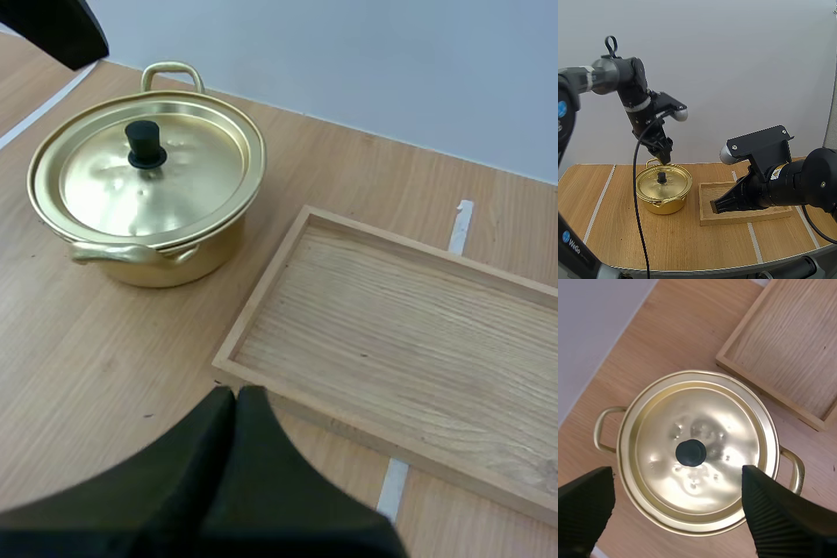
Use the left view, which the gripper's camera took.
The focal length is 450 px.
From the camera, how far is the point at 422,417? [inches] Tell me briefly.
The point at 422,417 is at a depth of 11.3 inches.

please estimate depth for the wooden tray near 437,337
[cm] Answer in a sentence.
In this image, the depth of the wooden tray near 437,337 is roughly 32.1 centimetres.

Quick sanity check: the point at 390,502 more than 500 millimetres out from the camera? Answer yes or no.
no

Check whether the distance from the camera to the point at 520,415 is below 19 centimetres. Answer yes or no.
no

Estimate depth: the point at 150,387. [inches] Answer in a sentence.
The estimated depth of the point at 150,387 from the camera is 12.1 inches.

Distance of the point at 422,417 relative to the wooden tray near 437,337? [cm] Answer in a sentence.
The direct distance between the wooden tray near 437,337 and the point at 422,417 works out to 6.2 centimetres.

